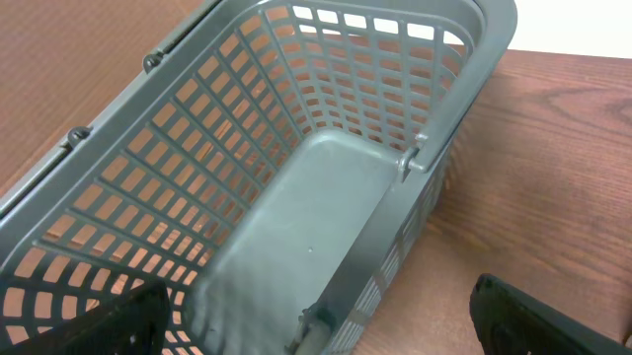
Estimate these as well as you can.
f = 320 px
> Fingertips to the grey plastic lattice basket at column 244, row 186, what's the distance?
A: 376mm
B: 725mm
A
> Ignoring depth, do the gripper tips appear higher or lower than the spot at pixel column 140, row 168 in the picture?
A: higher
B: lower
B
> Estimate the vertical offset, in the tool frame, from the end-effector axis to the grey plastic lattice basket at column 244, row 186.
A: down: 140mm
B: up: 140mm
A
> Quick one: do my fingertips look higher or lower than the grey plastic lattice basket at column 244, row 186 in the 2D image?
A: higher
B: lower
B
